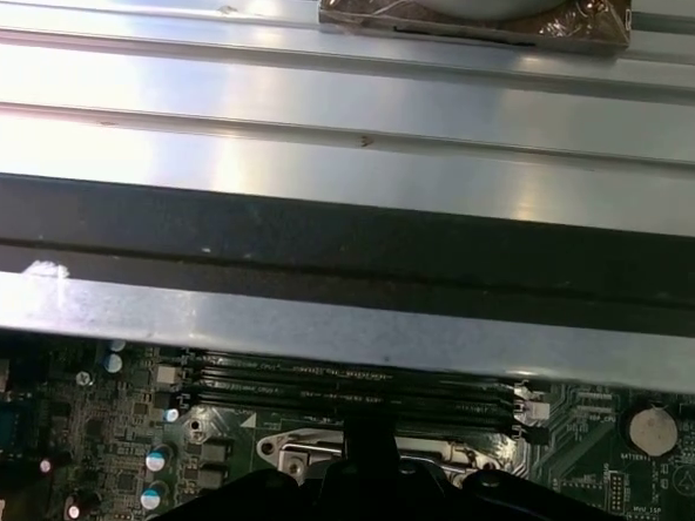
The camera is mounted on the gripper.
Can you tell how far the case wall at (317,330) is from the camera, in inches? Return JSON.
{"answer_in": 2.2}
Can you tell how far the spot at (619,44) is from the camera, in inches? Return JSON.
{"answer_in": 9.4}
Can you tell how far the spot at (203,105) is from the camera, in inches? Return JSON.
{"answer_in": 9.4}
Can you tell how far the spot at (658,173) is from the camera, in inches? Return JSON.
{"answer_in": 9.5}
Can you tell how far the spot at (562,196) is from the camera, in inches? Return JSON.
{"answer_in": 9.4}
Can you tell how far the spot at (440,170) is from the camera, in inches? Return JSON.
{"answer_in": 9.5}
